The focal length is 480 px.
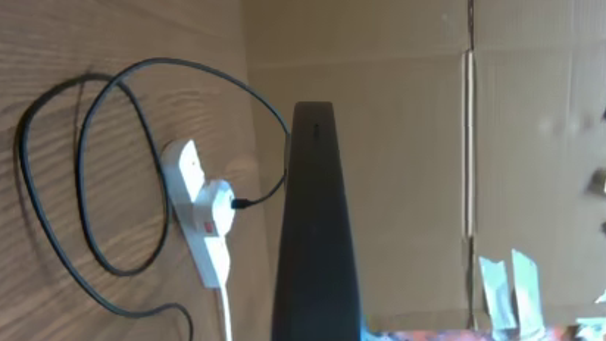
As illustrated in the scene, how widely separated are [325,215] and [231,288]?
67.9 centimetres

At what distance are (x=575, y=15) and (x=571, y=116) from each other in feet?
0.61

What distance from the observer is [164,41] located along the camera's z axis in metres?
0.56

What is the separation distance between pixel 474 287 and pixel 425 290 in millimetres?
103

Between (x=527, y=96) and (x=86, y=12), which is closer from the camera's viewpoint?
(x=86, y=12)

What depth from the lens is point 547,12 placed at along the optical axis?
885 millimetres

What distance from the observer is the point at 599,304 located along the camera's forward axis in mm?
979

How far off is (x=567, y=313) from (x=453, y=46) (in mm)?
619

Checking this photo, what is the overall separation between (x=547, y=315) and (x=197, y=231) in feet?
2.71

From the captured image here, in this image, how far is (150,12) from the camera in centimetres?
52.8

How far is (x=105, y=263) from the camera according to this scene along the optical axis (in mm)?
392

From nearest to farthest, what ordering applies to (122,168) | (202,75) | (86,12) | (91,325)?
(91,325) < (86,12) < (122,168) < (202,75)

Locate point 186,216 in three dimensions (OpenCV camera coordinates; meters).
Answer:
(-0.133, 0.054, 0.548)

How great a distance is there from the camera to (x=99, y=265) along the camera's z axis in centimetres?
38.7

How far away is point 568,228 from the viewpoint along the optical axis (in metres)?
0.95

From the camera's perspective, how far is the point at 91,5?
41.2 cm

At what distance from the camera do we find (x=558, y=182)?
939mm

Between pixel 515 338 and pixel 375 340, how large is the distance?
30.8 centimetres

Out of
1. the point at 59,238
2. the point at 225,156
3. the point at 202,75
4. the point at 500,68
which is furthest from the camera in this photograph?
the point at 500,68

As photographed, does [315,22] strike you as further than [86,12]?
Yes

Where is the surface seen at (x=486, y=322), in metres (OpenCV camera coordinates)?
(0.402, 0.334, 1.015)

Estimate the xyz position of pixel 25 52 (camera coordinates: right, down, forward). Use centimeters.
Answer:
(-18.3, -7.8, 32.6)
